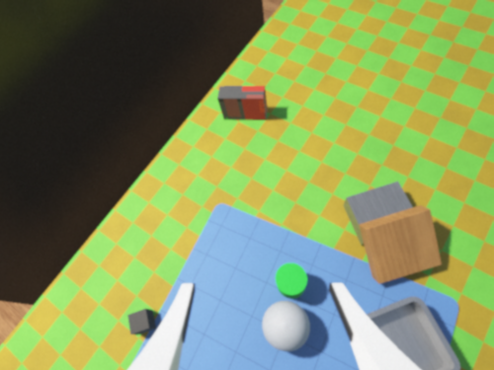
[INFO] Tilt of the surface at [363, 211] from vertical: 90 degrees
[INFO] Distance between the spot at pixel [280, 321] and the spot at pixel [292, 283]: 48 mm
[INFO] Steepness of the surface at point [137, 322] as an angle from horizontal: 0 degrees
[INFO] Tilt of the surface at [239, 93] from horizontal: 3 degrees
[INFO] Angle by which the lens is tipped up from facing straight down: 26 degrees
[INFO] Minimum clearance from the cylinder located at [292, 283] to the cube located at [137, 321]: 172 mm
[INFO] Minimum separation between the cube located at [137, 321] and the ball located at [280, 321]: 145 mm
